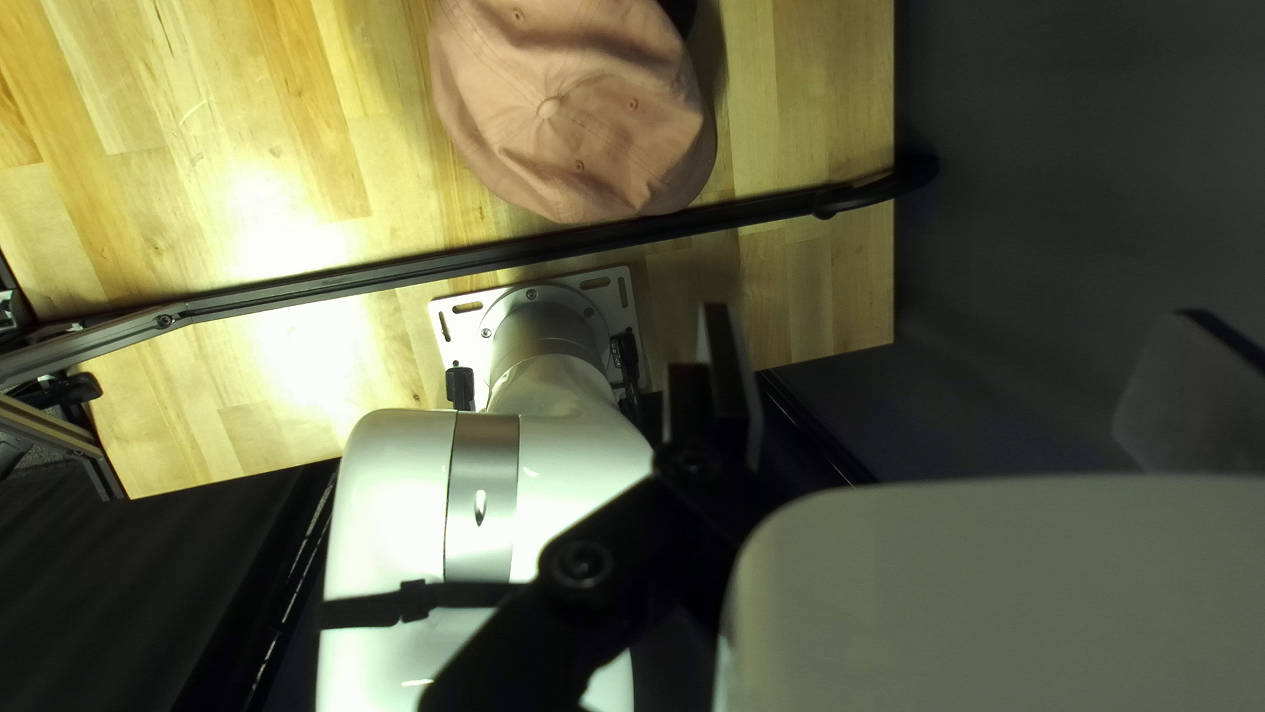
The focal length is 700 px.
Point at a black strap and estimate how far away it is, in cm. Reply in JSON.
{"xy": [366, 612], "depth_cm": 33.8}
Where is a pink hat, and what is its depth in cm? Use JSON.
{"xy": [564, 85], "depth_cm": 44.2}
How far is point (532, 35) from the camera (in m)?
0.425
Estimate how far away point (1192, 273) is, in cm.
40.4
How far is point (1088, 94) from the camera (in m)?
0.448
